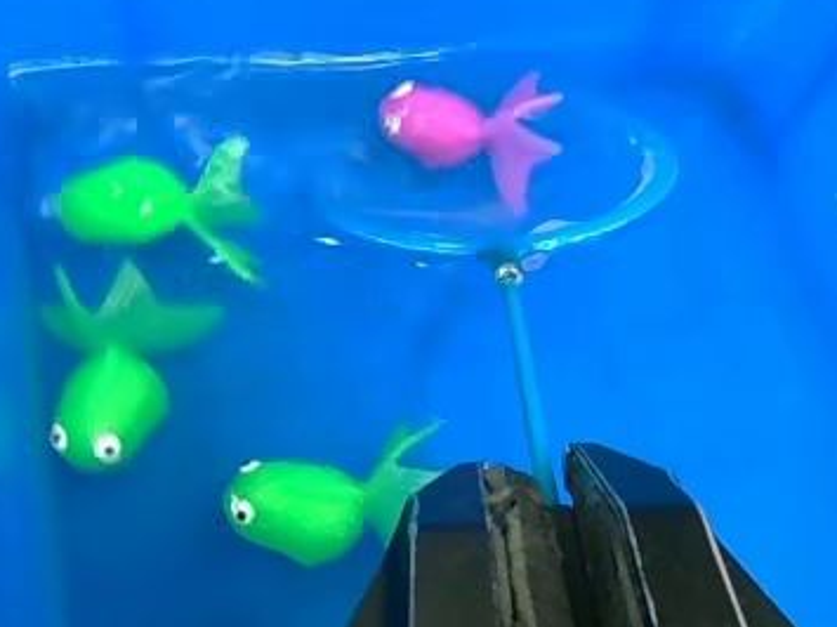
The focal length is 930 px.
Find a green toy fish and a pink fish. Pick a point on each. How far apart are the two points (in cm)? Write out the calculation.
Green toy fish: at (111, 406), depth ≈ 16.0 cm
Pink fish: at (432, 123), depth ≈ 19.8 cm
Gap in the image plane ≈ 8.1 cm
Depth gap = 19.8 − 16.0 = 3.8 cm
Total distance = √(gap in the image plane² + depth gap²) = √(8.1² + 3.8²) = 8.9 cm
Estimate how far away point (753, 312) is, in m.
0.21
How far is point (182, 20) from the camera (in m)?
0.19
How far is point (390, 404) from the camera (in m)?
0.18
